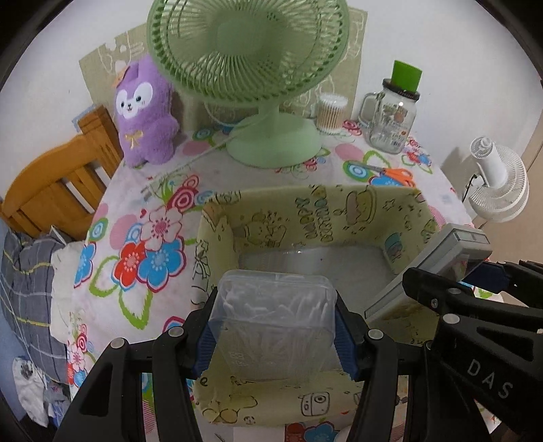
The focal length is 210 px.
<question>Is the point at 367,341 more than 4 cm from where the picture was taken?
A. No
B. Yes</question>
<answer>B.</answer>
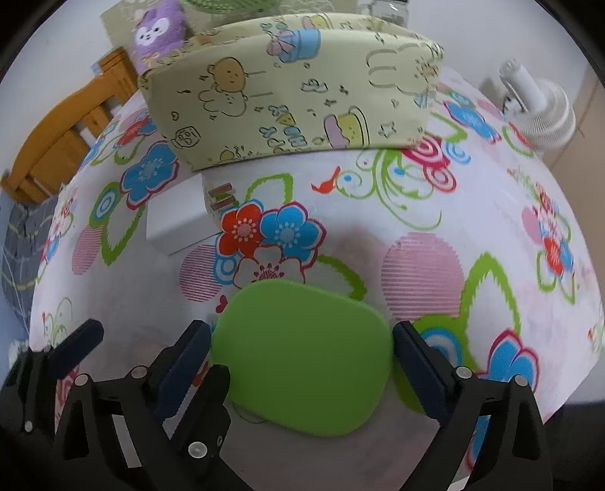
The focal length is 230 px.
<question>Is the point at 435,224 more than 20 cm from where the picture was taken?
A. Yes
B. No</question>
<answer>B.</answer>
